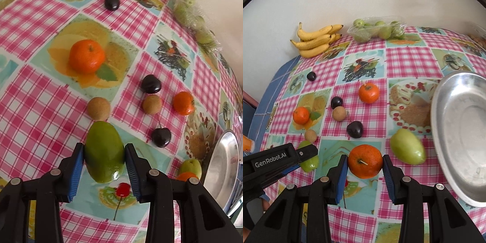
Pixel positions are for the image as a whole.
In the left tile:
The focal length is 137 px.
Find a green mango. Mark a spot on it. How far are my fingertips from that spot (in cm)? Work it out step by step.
Where the fingertips would meet: pixel (102, 146), depth ≈ 13.1 cm
Green mango: pixel (104, 152), depth ≈ 10.5 cm
Forward = object depth - fingertip depth = 10.5 - 13.1 = -2.6 cm
Right of the fingertips ≈ 0.2 cm
Down from the fingertips ≈ -0.2 cm
Distance = √(forward² + right² + down²) = √((-2.6)² + 0.2² + (-0.2)²) = 2.6 cm
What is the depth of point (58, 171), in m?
0.077
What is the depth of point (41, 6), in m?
0.159
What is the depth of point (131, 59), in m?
0.188
